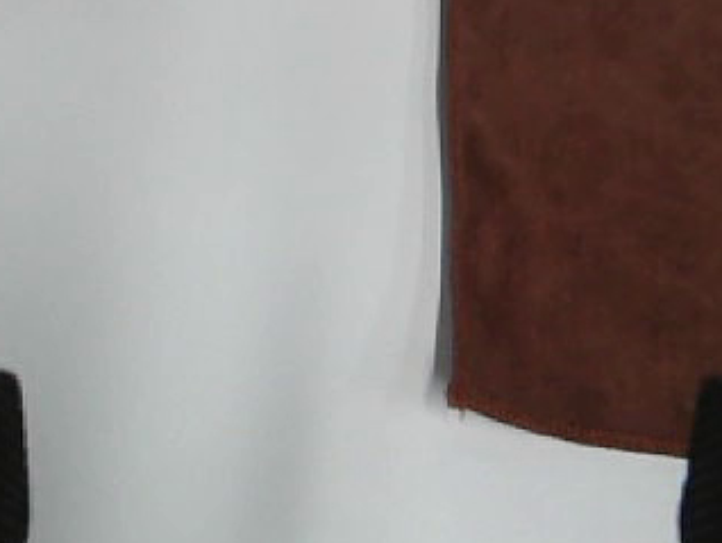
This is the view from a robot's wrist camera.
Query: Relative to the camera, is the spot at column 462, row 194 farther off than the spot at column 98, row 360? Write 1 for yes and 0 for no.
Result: 1
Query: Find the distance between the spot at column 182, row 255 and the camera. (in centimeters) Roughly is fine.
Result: 31 centimetres
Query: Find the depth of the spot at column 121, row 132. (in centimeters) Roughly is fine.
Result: 31 centimetres
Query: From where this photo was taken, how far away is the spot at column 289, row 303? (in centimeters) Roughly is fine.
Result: 32 centimetres
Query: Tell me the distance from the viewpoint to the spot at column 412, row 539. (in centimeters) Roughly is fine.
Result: 32 centimetres
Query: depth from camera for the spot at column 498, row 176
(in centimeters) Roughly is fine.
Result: 36 centimetres
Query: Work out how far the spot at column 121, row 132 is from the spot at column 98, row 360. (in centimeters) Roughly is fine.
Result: 6 centimetres
